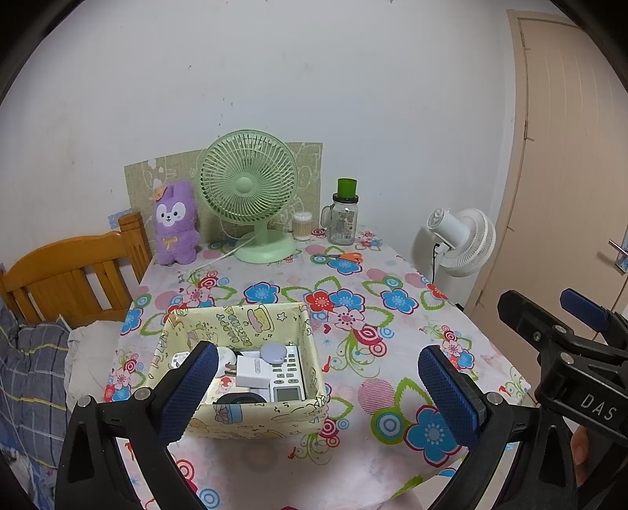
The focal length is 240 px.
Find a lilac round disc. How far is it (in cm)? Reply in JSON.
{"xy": [274, 352], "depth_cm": 32.2}
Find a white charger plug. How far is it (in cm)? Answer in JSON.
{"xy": [251, 371], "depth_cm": 28.8}
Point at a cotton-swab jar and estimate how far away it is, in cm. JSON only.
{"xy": [302, 226], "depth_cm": 68.9}
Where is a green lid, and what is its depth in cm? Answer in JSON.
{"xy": [347, 188], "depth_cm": 60.7}
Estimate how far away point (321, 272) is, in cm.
56.7
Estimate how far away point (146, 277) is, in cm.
52.3
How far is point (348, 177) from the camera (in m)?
0.730
